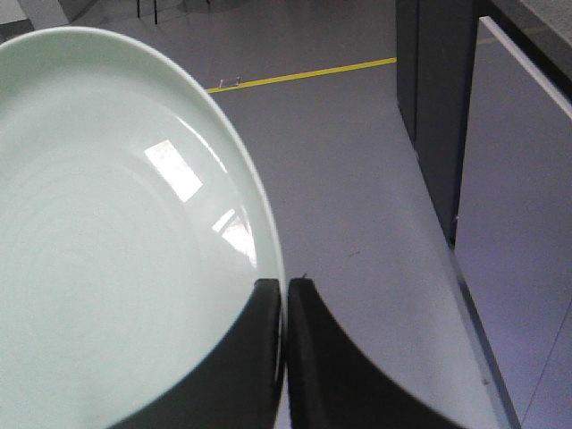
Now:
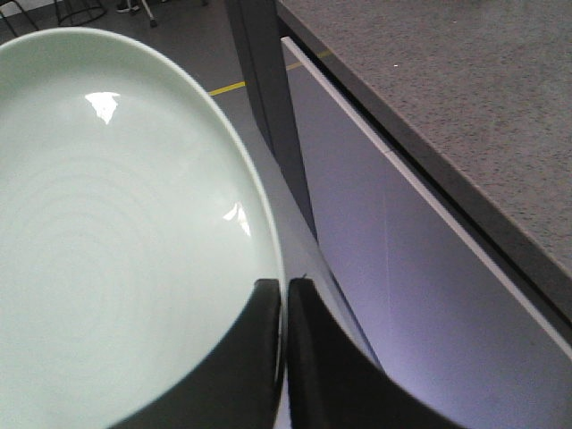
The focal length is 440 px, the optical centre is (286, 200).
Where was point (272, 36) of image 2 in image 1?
[462, 12]
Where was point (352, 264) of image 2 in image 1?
[507, 287]
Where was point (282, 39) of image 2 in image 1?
[481, 19]
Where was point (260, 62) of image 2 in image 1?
[430, 39]
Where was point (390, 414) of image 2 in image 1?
on the gripper
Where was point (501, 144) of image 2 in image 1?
out of view
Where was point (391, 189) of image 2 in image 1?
out of view
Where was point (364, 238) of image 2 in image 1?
[544, 266]
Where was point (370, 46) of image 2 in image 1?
out of view
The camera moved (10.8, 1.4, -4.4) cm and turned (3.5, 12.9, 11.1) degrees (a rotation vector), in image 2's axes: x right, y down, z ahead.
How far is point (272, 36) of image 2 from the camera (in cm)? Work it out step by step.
In image 1: (462, 12)
Lens distortion: small
Without the rotation = (462, 12) rotated by (-3.5, -12.9, -11.1) degrees = (319, 33)
Shift in x = 319 - 272 = 47 px
Pixels from centre = 319 - 286 = 33 px
Depth = (focal length × move right - pixels from centre × move ahead) / shift = (440 × 10.8 - 33 × (-4.4)) / 47 = (4752 - (-145.2)) / 47 = 4897.2 / 47 = 104.2 cm
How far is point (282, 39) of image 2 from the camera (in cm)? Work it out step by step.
In image 1: (481, 19)
Lens distortion: small
Without the rotation = (481, 19) rotated by (-3.5, -12.9, -11.1) degrees = (337, 37)
Shift in x = 337 - 282 = 55 px
Pixels from centre = 337 - 286 = 51 px
Depth = (focal length × move right - pixels from centre × move ahead) / shift = (440 × 10.8 - 51 × (-4.4)) / 55 = (4752 - (-224.4)) / 55 = 4976.4 / 55 = 90.5 cm
